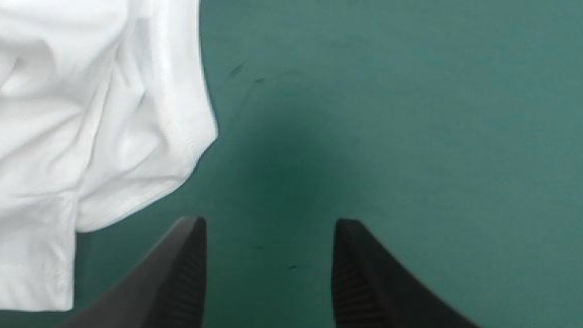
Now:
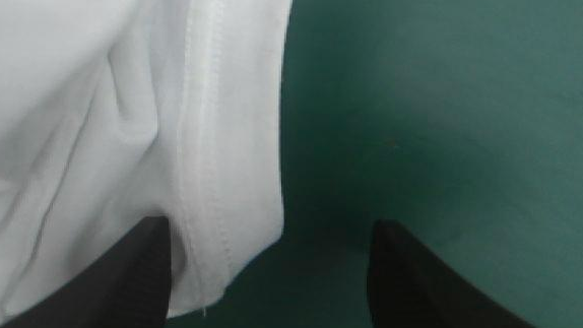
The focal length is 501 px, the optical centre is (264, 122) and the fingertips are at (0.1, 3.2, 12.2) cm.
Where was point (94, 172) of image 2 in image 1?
[117, 108]
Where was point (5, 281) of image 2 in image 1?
[78, 171]
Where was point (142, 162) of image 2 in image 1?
[140, 105]
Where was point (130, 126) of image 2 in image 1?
[131, 88]
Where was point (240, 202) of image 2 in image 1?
[189, 117]
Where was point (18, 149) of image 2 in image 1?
[79, 94]
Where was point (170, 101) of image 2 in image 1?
[148, 78]
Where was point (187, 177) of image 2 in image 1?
[162, 108]
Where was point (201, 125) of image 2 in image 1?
[165, 84]
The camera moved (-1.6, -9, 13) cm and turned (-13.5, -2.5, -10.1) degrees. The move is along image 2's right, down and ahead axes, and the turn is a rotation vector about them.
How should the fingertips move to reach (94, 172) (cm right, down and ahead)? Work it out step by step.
Same point in image 1: (117, 108)
Lens distortion: small
With the camera's turn undone = (117, 108) rotated by (13.5, 2.5, 10.1) degrees = (150, -37)
Parallax in y = -37 - 172 = -209 px
Pixels from centre = -37 - 122 = -159 px
Depth = (focal length × move down - pixels from centre × move ahead) / parallax = (501 × (-9) - (-159) × 13) / (-209) = (-4509 - (-2067)) / (-209) = -2442 / (-209) = 11.7 cm
Right of the camera = (x - centre x) × depth / focal length = (94 - 264) × 11.7 / 501 = -4.0 cm
Down from the camera = (y - centre y) × depth / focal length = (172 - 122) × 11.7 / 501 = 1.2 cm
Offset = (right, down, depth) - fingertips = (-4.0, 1.2, 11.7) - (0.1, 3.2, 12.2) = (-4.1, -2.0, -0.5) cm
If I closed now, would that point be between the fingertips? no
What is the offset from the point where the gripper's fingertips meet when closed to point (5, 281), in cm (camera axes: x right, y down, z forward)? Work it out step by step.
Same point in image 1: (78, 171)
Lens distortion: small
With the camera's turn undone = (78, 171) rotated by (13.5, 2.5, 10.1) degrees = (105, 22)
Parallax in y = 22 - 281 = -259 px
Pixels from centre = 22 - 122 = -100 px
Depth = (focal length × move down - pixels from centre × move ahead) / parallax = (501 × (-9) - (-100) × 13) / (-259) = (-4509 - (-1300)) / (-259) = -3209 / (-259) = 12.4 cm
Right of the camera = (x - centre x) × depth / focal length = (5 - 264) × 12.4 / 501 = -6.4 cm
Down from the camera = (y - centre y) × depth / focal length = (281 - 122) × 12.4 / 501 = 3.9 cm
Offset = (right, down, depth) - fingertips = (-6.4, 3.9, 12.4) - (0.1, 3.2, 12.2) = (-6.5, 0.7, 0.2) cm
If I closed now, would that point be between the fingertips? no
